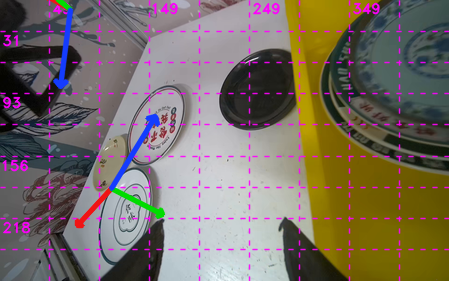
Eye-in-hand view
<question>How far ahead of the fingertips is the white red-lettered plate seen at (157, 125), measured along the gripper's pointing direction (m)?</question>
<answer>around 0.320 meters</answer>
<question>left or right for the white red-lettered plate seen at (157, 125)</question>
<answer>left</answer>
